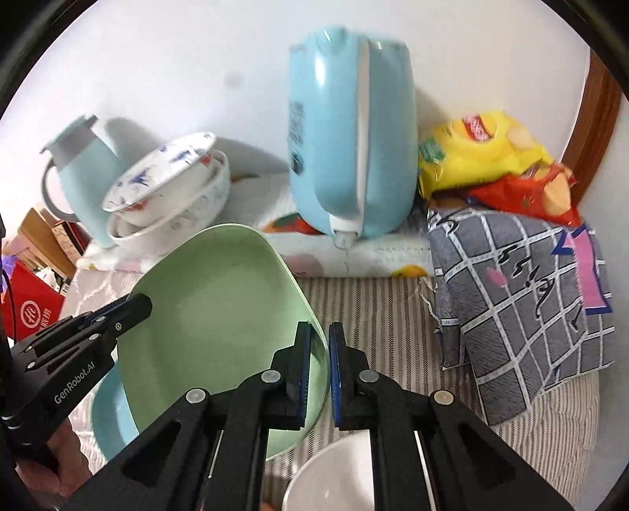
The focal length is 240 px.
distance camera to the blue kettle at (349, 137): 120 millimeters
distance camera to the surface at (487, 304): 145 millimeters
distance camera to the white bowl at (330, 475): 117 millimeters
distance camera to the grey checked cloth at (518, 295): 160 millimeters
